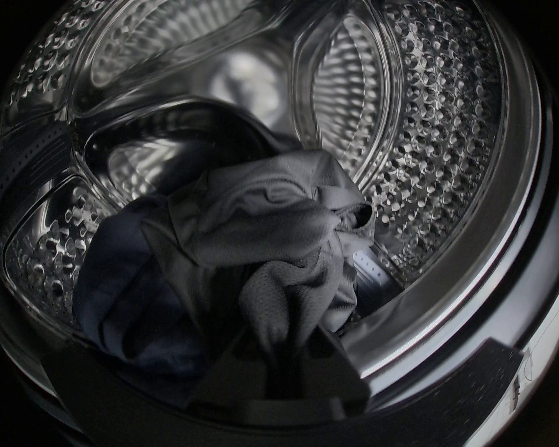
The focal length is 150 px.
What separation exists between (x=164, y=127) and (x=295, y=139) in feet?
0.494

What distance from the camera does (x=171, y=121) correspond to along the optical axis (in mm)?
118

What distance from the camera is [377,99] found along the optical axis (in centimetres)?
18.6

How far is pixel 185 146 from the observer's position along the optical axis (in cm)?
14.4

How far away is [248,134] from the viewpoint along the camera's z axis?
0.145 m

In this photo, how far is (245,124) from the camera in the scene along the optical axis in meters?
0.137

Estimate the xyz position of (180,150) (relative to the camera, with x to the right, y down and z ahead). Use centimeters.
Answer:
(-11.3, -8.3, 14.5)

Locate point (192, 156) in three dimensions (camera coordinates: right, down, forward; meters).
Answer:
(-0.099, -0.077, 0.151)

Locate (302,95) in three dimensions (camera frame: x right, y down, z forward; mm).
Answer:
(27, -144, 139)

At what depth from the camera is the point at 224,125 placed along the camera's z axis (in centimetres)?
13.7

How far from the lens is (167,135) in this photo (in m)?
0.130

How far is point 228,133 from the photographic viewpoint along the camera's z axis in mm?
145

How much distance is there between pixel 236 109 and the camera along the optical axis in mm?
125
